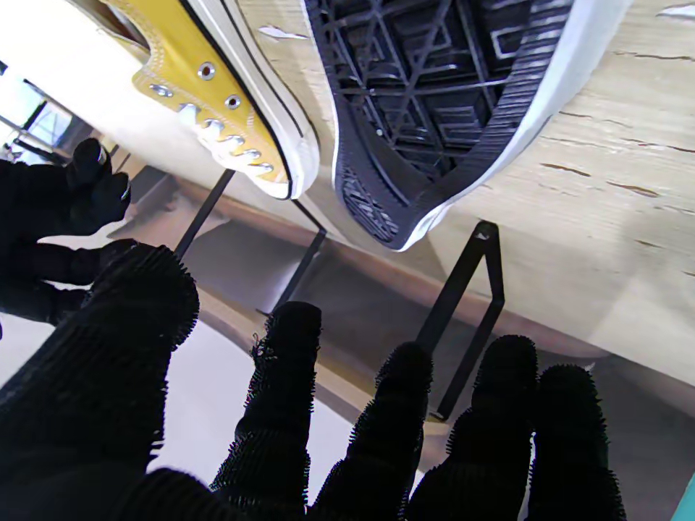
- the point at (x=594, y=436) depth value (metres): 0.094
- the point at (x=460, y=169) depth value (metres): 0.123
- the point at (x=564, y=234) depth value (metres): 0.249
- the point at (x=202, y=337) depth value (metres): 0.619
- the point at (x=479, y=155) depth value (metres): 0.113
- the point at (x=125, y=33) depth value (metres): 0.202
